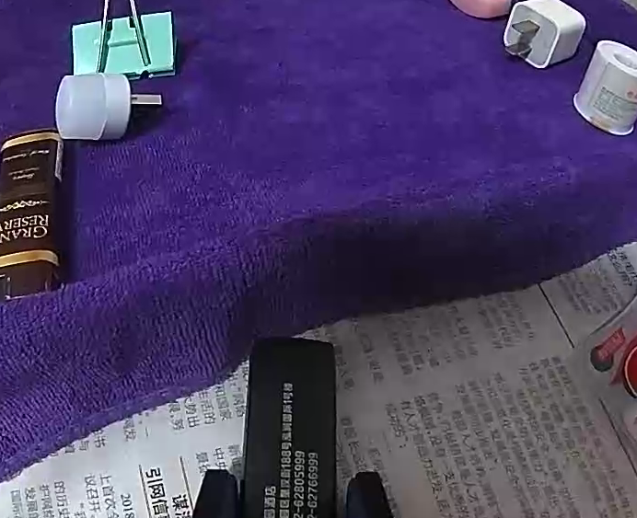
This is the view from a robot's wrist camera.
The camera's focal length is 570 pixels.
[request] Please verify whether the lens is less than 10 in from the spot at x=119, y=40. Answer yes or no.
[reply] Yes
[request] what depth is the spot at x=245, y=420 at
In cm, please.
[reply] 13.0 cm
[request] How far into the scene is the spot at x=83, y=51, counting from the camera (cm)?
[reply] 20.1 cm
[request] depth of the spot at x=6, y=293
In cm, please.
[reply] 13.1 cm
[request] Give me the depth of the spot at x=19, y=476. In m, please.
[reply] 0.115 m
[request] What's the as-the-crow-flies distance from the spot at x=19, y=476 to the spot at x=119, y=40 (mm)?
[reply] 165 mm
